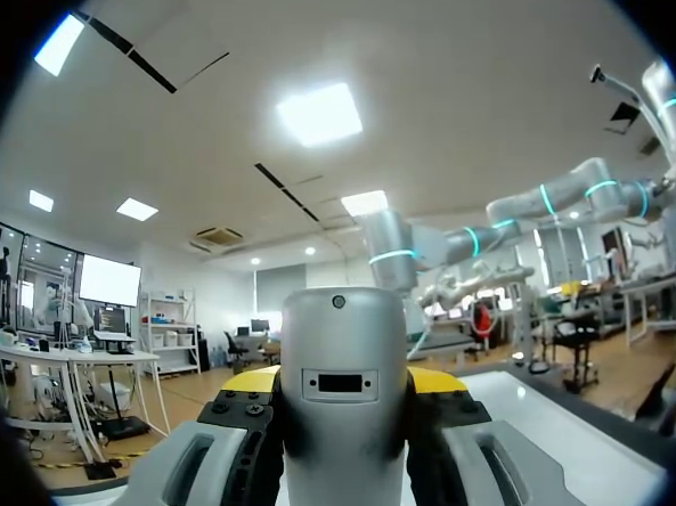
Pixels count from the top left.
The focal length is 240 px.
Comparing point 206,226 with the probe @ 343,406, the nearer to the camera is the probe @ 343,406.
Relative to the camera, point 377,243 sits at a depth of 0.52 meters.
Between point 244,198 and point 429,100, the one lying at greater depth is point 244,198.
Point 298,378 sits 0.08 meters from the camera.
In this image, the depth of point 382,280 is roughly 0.51 meters.
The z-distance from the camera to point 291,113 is 1.73 meters.
